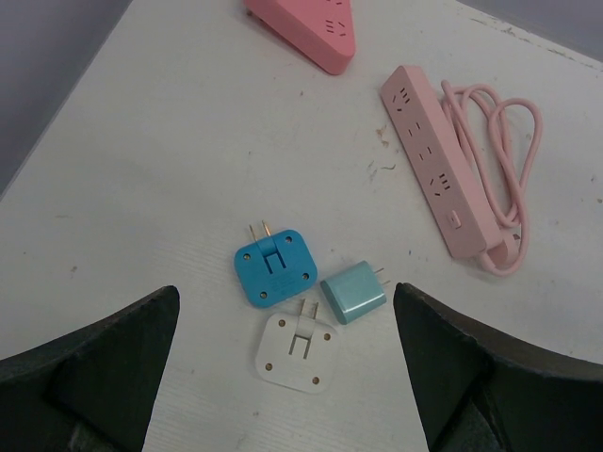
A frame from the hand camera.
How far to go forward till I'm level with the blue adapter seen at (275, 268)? 10cm
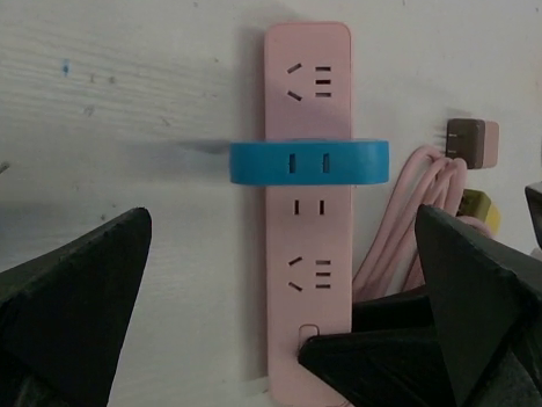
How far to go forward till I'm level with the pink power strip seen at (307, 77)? 9cm
